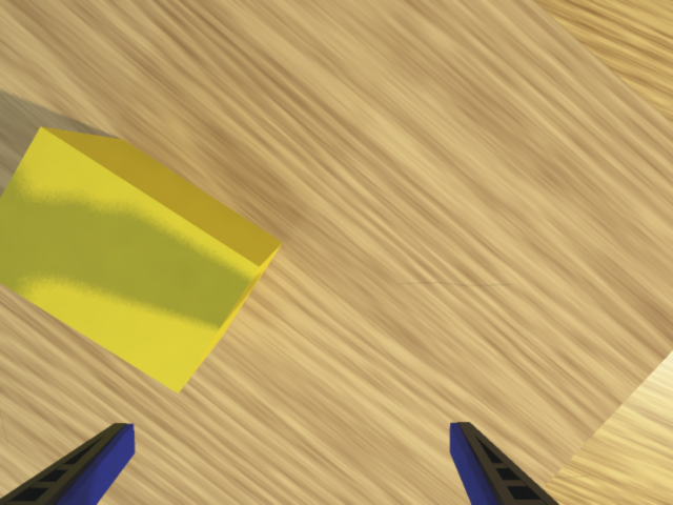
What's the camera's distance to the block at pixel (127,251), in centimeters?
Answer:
The block at pixel (127,251) sits about 16.3 centimeters away.
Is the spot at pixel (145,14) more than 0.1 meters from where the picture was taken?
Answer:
Yes
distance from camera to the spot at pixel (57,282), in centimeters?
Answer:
Close to 16.5 centimeters.
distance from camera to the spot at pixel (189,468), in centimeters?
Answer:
Looks like 23.4 centimeters.
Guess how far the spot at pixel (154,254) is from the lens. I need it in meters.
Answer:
The camera is 0.163 meters from the spot at pixel (154,254).
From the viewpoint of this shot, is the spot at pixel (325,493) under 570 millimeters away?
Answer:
Yes
